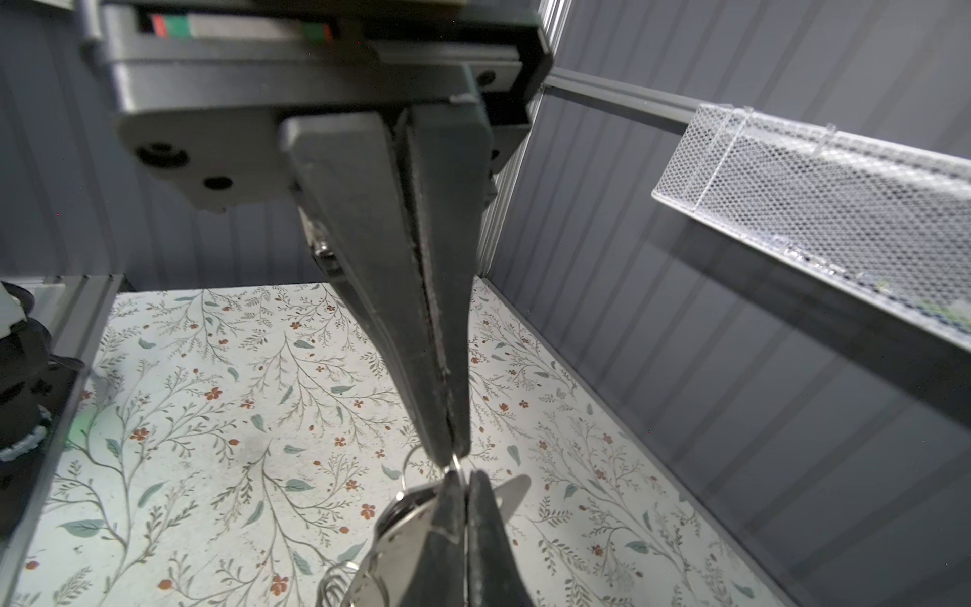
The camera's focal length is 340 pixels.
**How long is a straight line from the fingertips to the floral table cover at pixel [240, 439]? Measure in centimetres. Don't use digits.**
forty-four centimetres

